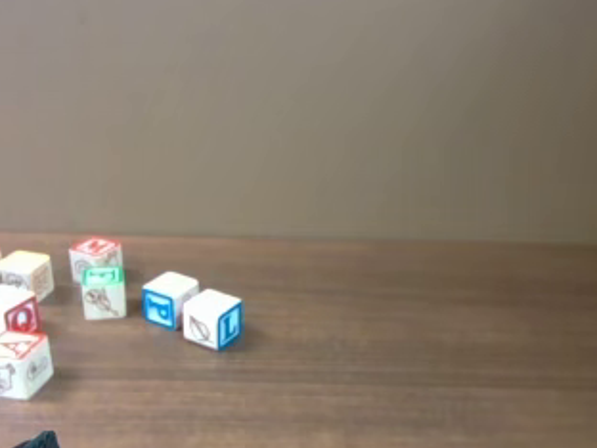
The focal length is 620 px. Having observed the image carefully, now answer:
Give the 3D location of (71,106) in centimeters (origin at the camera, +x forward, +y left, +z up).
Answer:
(58.2, 20.1, 10.5)

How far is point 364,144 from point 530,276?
0.206m

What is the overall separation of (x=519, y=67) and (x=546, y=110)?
53 mm

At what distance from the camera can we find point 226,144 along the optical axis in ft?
1.967

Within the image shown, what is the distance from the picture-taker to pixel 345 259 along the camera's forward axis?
1.969ft

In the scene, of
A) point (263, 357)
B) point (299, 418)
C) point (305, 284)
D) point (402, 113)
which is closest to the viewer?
point (299, 418)

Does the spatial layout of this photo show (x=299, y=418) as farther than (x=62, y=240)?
No

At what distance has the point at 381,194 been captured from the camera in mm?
626

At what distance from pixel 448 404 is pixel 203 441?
16.0 cm

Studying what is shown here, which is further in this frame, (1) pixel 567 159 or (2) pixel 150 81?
(1) pixel 567 159

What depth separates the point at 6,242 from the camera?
60.6 centimetres

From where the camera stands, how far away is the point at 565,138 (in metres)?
0.609

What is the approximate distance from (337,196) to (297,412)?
0.278m

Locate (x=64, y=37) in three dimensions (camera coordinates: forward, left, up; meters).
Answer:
(0.557, 0.198, 0.159)

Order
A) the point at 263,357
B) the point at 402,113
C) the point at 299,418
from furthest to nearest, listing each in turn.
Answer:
1. the point at 402,113
2. the point at 263,357
3. the point at 299,418

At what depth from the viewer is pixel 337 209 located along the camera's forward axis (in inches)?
24.84

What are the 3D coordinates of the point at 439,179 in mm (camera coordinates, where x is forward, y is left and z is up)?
(622, -144, 45)

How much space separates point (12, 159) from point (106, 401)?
29.7 centimetres

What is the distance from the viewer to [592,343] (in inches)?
18.80

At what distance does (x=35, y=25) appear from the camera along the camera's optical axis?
553 millimetres

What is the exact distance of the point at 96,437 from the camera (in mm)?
369

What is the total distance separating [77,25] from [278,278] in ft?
0.904
